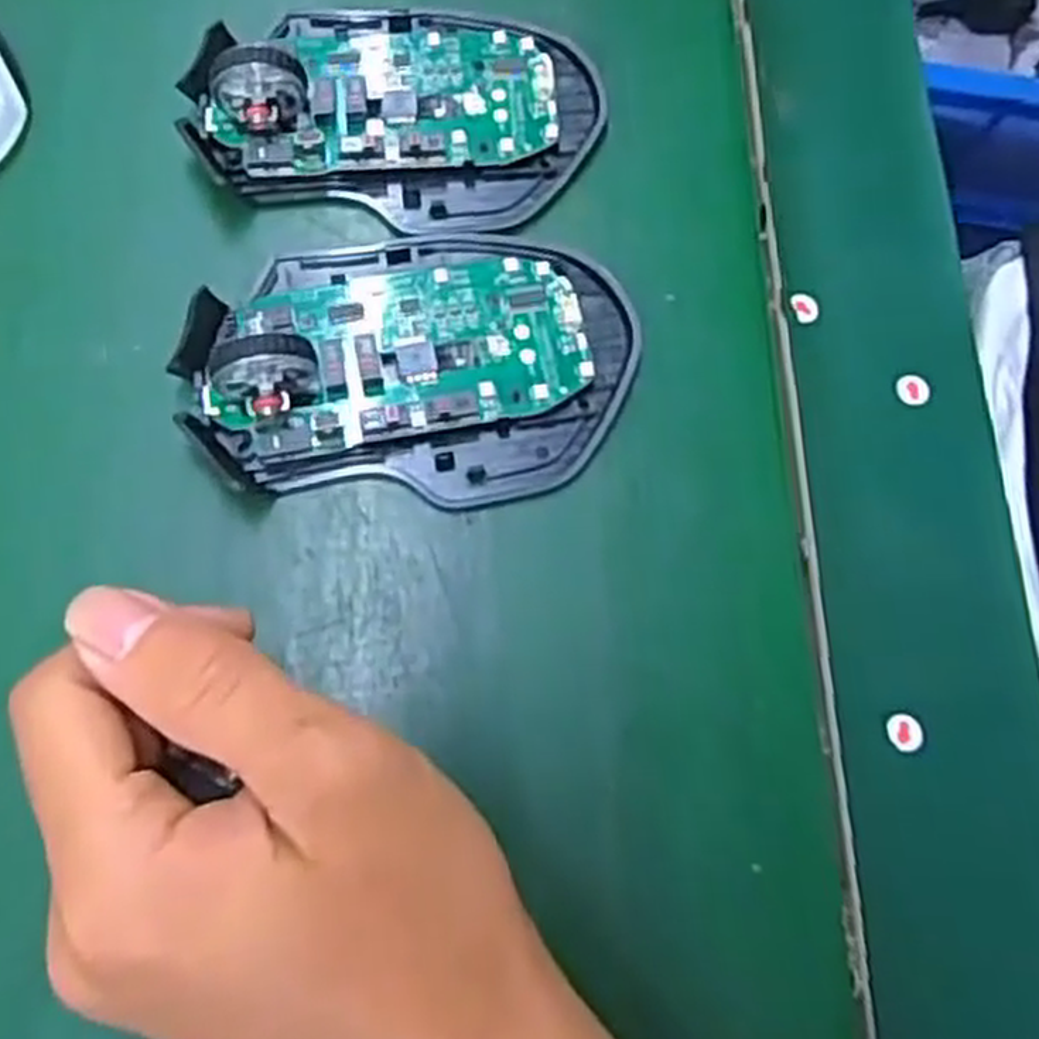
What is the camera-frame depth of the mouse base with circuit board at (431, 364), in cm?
28.4
